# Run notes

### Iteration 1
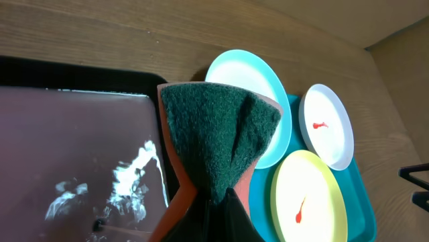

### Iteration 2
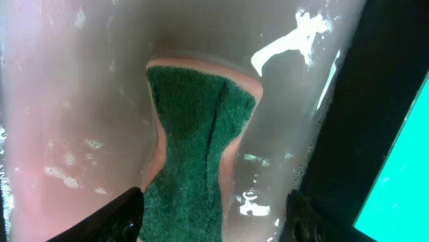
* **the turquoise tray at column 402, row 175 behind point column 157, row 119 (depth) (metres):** 0.030
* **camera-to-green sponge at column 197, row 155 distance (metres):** 0.097
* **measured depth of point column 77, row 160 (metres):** 0.126
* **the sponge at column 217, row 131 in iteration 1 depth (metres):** 0.083
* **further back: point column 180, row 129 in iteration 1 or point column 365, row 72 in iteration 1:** point column 365, row 72 in iteration 1
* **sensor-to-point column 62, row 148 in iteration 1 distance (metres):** 0.205
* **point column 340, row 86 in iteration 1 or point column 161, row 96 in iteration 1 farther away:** point column 340, row 86 in iteration 1
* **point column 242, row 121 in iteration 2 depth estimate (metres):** 0.095
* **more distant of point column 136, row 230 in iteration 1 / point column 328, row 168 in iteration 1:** point column 328, row 168 in iteration 1
